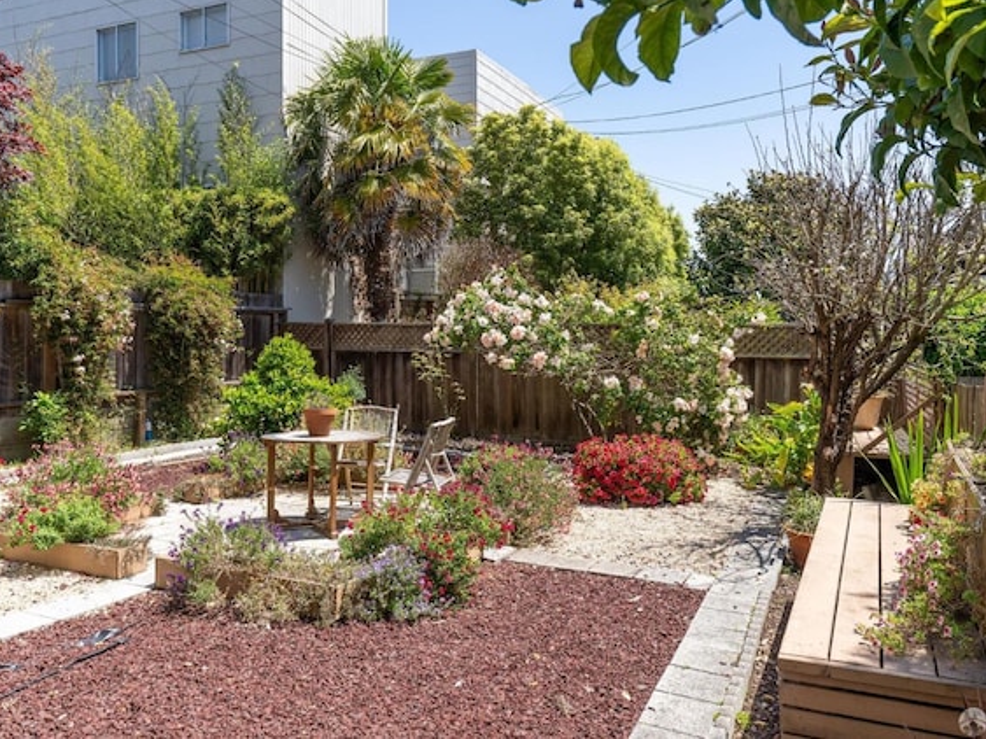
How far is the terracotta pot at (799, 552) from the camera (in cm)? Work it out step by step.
Edges: (798, 531), (798, 570)
True size: about 23.6 cm
Apparent size = 570 - 531 = 39 px
Focal length: about 790 px
Depth = focal length * true size / apparent size = 790 * 23.6 / 39 = 478.1 cm
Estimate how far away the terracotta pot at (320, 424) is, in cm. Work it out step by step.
Edges: (303, 418), (335, 418)
True size: about 22.5 cm
Apparent size = 335 - 303 = 32 px
Depth = focal length * true size / apparent size = 790 * 22.5 / 32 = 555.5 cm
